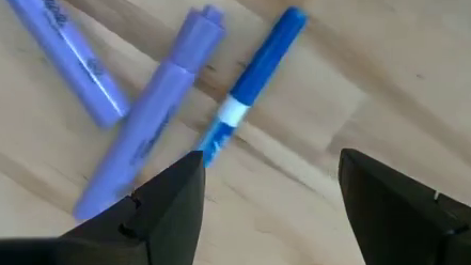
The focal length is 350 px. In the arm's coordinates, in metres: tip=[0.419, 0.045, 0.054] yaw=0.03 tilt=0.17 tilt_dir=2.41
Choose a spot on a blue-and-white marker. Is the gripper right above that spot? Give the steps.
Blue-and-white marker: at (252, 81)
Where the gripper would land: (282, 111)
Error right in the picture ≈ -0.014 m
Error up in the picture ≈ 0.015 m
Picture right, in the arm's axes = (cos(yaw), sin(yaw)) = (cos(0.03), sin(0.03)) = (1.000, 0.030)
Picture up, in the arm's axes = (-sin(yaw), cos(yaw)) = (-0.030, 1.000)
Move = error right × picture right + error up × picture up = -0.014 × (1.000, 0.030) + 0.015 × (-0.030, 1.000) = (-0.014, 0.015) m
Goal = tip + move = (0.419, 0.045) + (-0.014, 0.015) = (0.405, 0.060) m
Length of the move = √((-0.014)² + 0.015²) = 0.021 m
Lined up (within 0.02 m)? 0.021 ≥ 0.02, so no
